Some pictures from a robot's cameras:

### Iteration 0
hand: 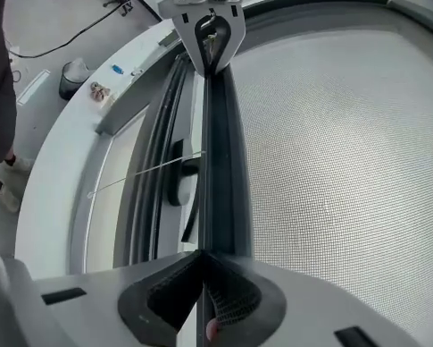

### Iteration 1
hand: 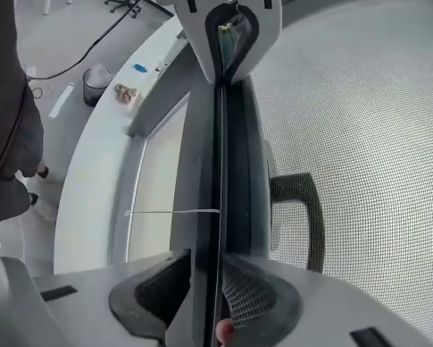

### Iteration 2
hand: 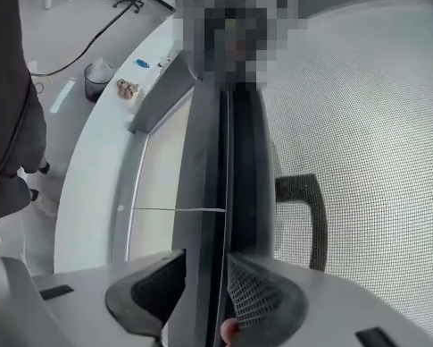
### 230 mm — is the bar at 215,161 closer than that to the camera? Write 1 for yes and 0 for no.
1

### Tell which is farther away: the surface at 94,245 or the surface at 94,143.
surface at 94,143

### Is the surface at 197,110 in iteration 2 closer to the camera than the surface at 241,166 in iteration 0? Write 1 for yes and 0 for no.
0

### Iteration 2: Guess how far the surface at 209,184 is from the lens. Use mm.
116

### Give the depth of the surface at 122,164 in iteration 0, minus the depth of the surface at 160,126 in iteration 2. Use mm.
-153

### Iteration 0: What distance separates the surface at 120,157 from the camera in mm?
541

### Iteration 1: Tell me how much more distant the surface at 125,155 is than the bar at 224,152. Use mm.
538

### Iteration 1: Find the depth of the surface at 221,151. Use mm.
128

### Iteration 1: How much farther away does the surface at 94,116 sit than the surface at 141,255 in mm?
109

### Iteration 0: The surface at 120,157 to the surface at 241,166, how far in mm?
628

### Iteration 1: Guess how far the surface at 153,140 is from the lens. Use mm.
677

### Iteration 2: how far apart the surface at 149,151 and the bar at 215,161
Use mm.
647

